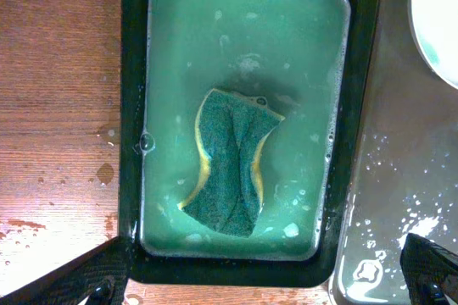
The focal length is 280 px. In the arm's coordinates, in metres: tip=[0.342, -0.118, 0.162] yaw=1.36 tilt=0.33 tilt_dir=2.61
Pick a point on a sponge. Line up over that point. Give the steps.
Sponge: pixel (236, 119)
Going straight down, the gripper lands at: (250, 167)
Error right in the image ≈ -0.012 m
Error up in the image ≈ 0.040 m
Image right, in the arm's axes = (cos(yaw), sin(yaw)) = (cos(1.36), sin(1.36)) = (0.209, 0.978)
Image up, in the arm's axes = (-sin(yaw), cos(yaw)) = (-0.978, 0.209)
Move = error right · image right + error up · image up = -0.012 · (0.209, 0.978) + 0.040 · (-0.978, 0.209) = (-0.042, -0.003) m
Target = tip + move = (0.342, -0.118) + (-0.042, -0.003) = (0.300, -0.121) m
Distance to move = √((-0.042)² + (-0.003)²) = 0.042 m
Lined up before the move (within 0.02 m)? 0.042 ≥ 0.02, so no
